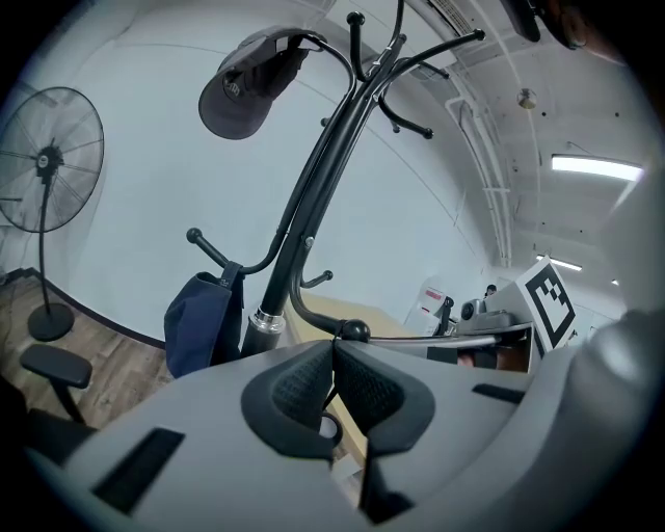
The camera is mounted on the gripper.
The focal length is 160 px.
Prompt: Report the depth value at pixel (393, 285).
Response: 1.53 m

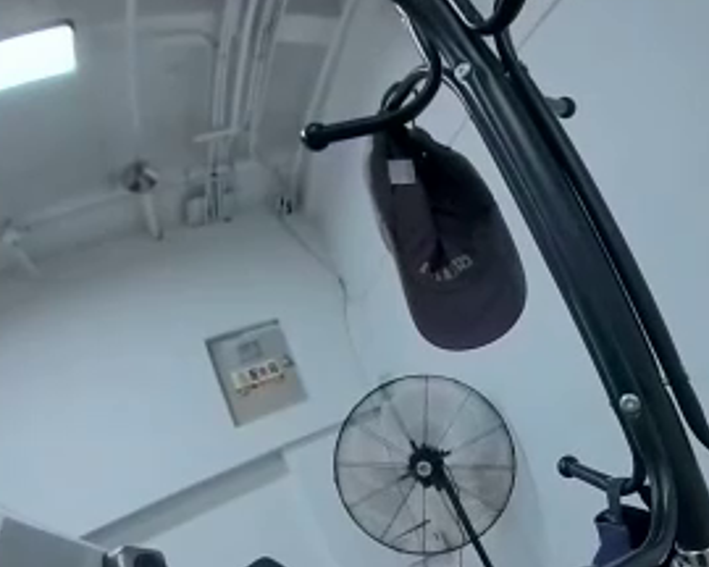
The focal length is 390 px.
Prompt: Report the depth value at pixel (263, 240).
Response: 3.15 m

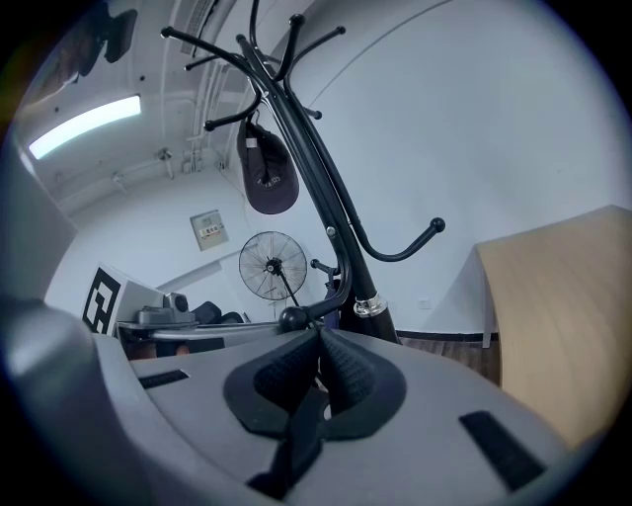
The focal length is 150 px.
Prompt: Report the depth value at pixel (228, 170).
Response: 2.39 m

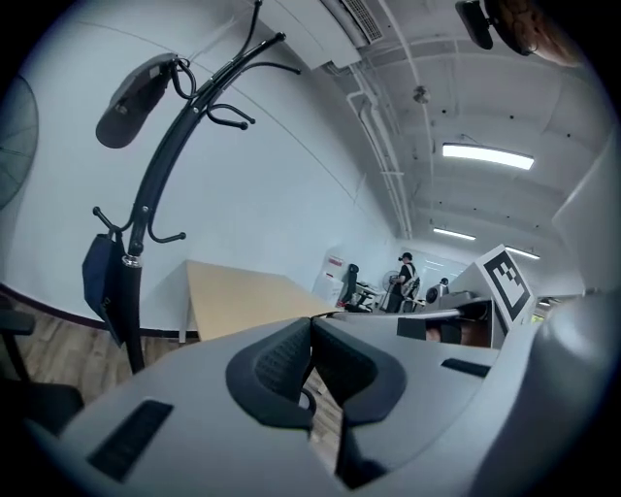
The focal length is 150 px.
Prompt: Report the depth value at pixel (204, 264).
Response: 1.00 m

